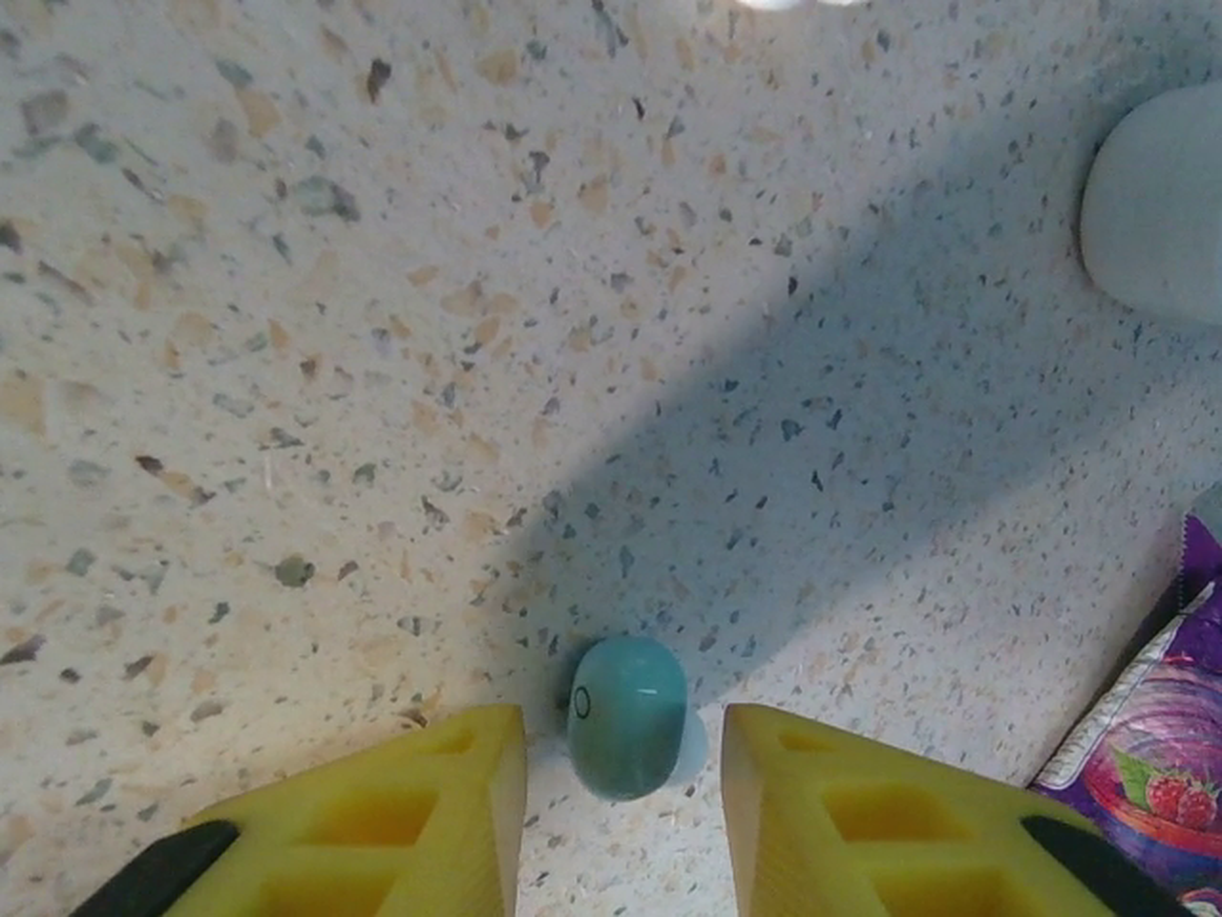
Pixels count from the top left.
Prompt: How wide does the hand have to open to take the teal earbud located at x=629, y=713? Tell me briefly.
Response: In reality, the teal earbud located at x=629, y=713 is 0.015 m wide.

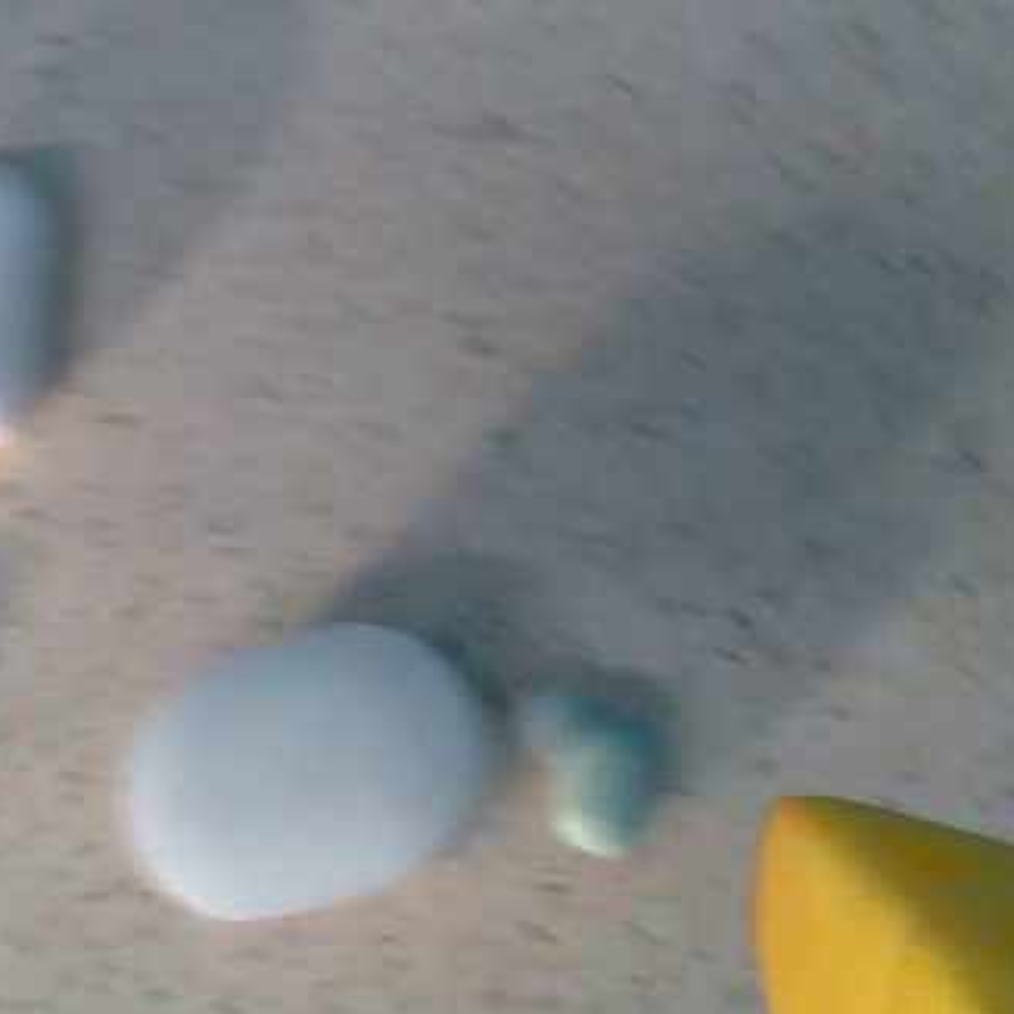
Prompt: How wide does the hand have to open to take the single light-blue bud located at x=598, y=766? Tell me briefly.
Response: In reality, the single light-blue bud located at x=598, y=766 is 0.019 m wide.

